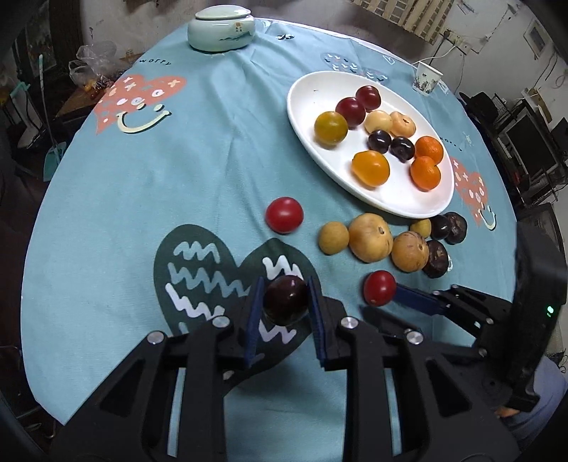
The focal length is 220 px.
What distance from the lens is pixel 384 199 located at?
0.224m

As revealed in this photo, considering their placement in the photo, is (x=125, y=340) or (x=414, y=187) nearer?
(x=125, y=340)

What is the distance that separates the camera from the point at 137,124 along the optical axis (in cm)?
20.0

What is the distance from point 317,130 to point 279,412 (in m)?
0.268

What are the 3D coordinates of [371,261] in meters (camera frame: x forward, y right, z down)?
(0.180, 0.077, 0.032)

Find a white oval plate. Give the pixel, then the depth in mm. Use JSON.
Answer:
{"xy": [319, 92], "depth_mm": 271}

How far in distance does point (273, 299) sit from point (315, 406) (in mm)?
115

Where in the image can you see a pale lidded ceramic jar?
(220, 26)

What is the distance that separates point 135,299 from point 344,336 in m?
0.161

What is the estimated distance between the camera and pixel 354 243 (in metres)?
0.182

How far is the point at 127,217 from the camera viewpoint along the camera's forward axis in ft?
0.535

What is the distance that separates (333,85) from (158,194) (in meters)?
0.284

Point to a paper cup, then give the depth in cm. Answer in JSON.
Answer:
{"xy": [427, 77], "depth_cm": 35.7}

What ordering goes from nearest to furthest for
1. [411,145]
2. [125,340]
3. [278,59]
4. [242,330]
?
[242,330]
[125,340]
[411,145]
[278,59]

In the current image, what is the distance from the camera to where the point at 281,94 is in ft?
0.862

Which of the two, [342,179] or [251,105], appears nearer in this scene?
[342,179]

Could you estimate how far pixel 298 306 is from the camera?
11.7cm

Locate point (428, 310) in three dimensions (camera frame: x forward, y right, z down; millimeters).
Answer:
(155, 131, 78)

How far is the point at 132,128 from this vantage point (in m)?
0.197

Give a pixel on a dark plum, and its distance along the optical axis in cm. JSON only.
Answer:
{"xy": [284, 299], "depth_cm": 11.5}

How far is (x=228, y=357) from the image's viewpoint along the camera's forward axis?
0.062 metres
